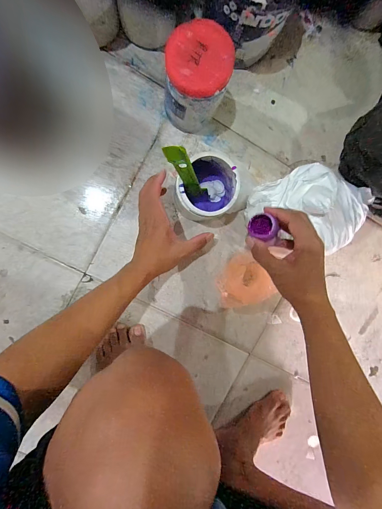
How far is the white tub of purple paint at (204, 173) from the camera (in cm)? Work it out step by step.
Endpoints: (207, 153), (207, 220)
Actual span ≈ 12.2 cm
Span in the image = 220 - 153 = 67 px
Focal length ≈ 260 px
Distance = focal length × actual span / span in the image = 260 × 12.2 / 67 = 47.3 cm
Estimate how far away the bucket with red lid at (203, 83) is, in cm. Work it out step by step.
Endpoints: (196, 19), (196, 133)
Actual span ≈ 19.4 cm
Span in the image = 133 - 19 = 114 px
Distance = focal length × actual span / span in the image = 260 × 19.4 / 114 = 44.2 cm
